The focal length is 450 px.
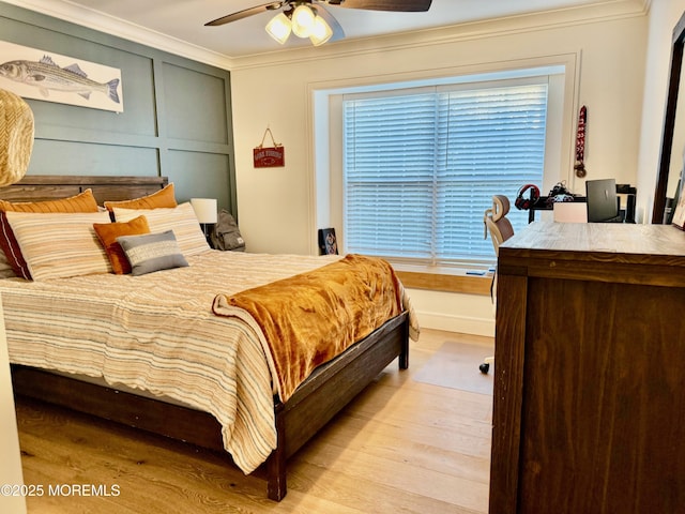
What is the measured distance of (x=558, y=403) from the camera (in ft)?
2.63

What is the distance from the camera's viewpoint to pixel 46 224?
261cm

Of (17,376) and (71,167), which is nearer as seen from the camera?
(17,376)

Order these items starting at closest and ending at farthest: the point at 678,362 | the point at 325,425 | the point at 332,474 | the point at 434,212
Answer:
the point at 678,362 < the point at 332,474 < the point at 325,425 < the point at 434,212

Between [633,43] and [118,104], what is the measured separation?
3755mm

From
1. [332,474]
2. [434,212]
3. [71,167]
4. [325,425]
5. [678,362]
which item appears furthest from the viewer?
[434,212]

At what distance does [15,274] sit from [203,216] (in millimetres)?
1545

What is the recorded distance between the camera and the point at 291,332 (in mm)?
1871

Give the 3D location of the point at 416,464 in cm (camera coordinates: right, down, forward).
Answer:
(34, 94, 204)

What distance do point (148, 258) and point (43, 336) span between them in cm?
75

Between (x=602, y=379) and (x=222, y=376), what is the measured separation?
4.29 feet

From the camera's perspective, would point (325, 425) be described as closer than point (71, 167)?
Yes

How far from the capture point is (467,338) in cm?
374

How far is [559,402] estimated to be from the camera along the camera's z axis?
80 centimetres

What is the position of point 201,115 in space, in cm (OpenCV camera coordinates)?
(-132, -133, 422)

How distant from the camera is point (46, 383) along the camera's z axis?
2.29 metres

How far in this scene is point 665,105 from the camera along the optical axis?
6.71 ft

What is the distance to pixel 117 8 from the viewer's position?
3156 mm

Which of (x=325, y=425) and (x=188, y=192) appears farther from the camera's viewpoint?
(x=188, y=192)

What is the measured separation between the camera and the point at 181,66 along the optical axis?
399 centimetres

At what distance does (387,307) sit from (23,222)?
7.10ft

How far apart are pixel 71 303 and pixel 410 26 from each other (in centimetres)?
306

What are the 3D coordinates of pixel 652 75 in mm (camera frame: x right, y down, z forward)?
(1822, -1067, 2639)
